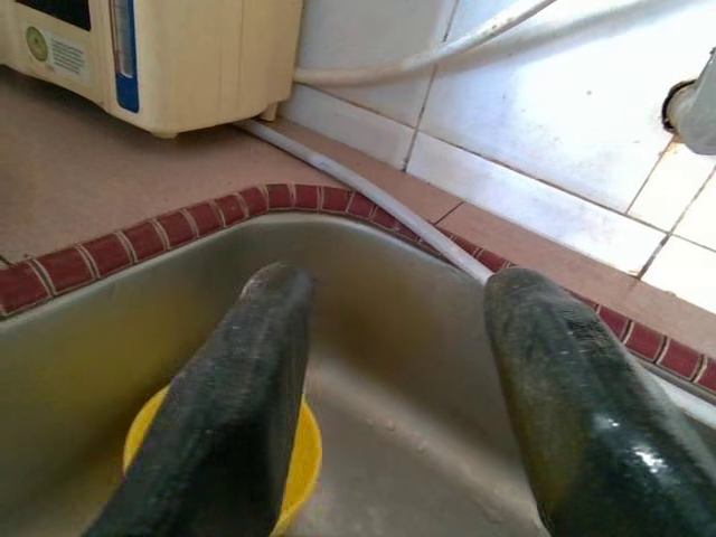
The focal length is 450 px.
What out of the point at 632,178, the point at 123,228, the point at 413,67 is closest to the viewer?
the point at 123,228

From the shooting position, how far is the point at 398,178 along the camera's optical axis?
36.1 cm

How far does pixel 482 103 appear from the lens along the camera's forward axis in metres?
0.327

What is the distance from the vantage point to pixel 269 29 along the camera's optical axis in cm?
31.3

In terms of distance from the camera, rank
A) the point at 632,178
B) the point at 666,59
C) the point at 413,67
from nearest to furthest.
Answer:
1. the point at 666,59
2. the point at 632,178
3. the point at 413,67

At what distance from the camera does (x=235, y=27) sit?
0.282m

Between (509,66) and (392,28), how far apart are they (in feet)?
0.310

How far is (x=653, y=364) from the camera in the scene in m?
0.249

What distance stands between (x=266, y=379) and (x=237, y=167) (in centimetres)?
27.2

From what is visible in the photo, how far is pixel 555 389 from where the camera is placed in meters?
0.064

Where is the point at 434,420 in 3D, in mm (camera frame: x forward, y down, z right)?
(334, 118, 56)

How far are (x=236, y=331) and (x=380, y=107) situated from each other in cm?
33.0

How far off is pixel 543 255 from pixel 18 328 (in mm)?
301

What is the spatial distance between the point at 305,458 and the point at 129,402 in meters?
0.104

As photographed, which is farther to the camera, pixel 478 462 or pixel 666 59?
pixel 478 462

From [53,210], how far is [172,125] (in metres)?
0.087

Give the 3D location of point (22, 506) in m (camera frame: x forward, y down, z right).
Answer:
(0.214, 0.118, -0.162)

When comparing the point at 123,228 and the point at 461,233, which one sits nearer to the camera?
the point at 123,228

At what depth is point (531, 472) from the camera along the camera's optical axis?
6.9 cm

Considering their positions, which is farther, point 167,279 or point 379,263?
point 379,263

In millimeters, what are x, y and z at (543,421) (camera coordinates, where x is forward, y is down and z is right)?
(65, 23, 27)

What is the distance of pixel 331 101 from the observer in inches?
15.09

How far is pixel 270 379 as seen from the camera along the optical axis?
61 mm
